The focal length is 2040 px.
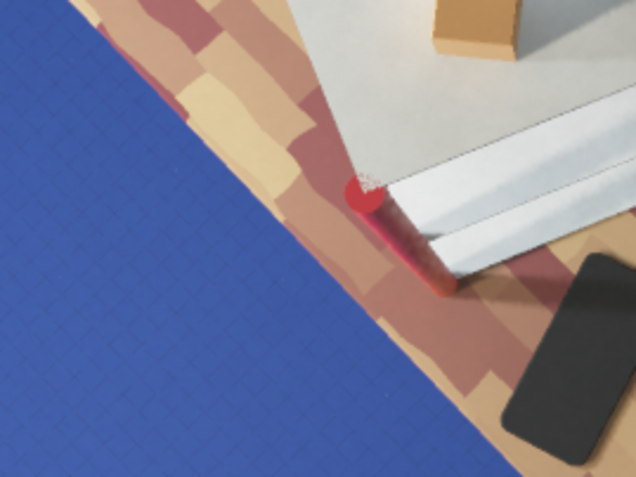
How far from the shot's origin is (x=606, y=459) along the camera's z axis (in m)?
1.41

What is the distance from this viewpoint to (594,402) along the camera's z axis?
55.28 inches

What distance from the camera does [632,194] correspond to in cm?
141.9

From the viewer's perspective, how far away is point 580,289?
4.638 feet
